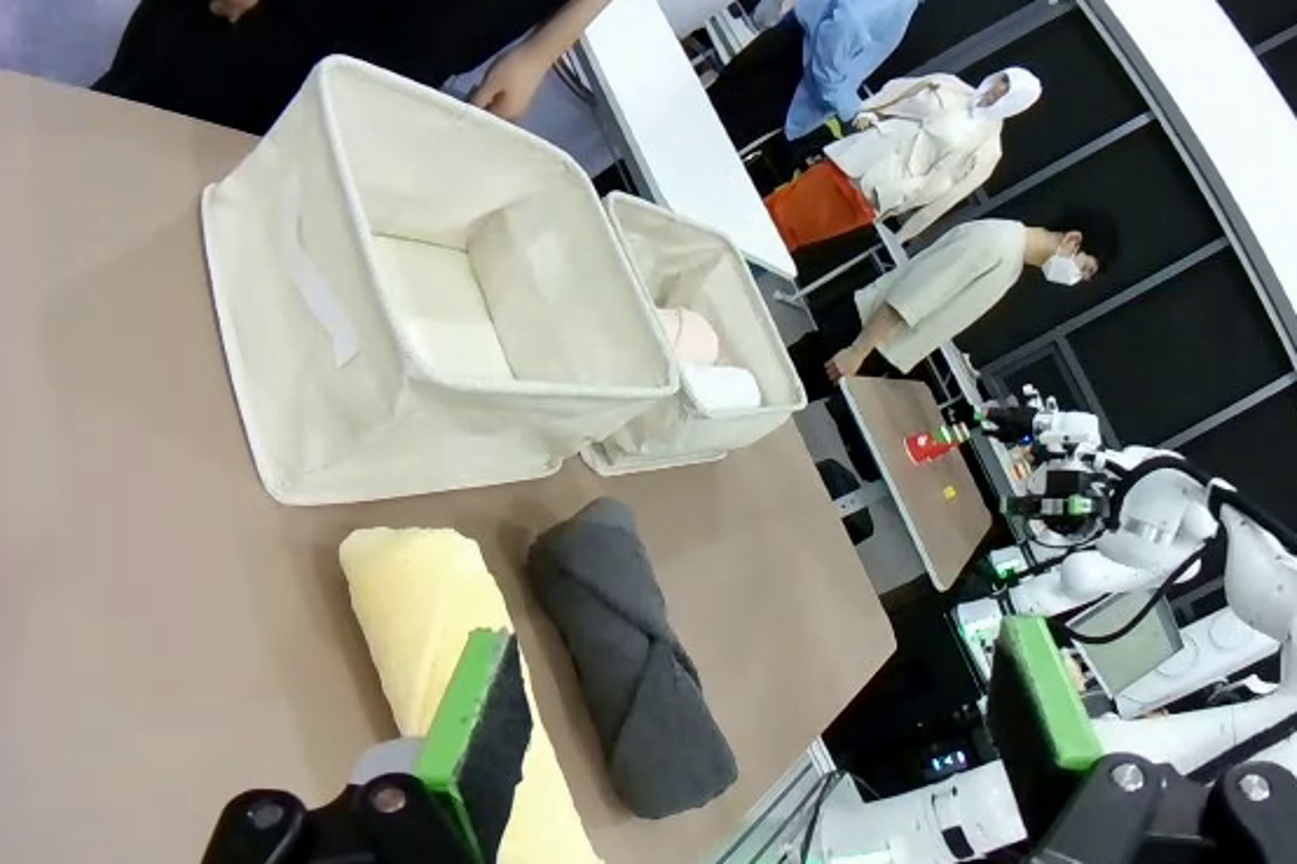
In terms of the image's left and right, which way does the pale yellow towel at (410, 619) go to reach the dark grey towel at (621, 654)? -> Right.
Is the dark grey towel at (621, 654) less broad than 10 centimeters? -> Yep.
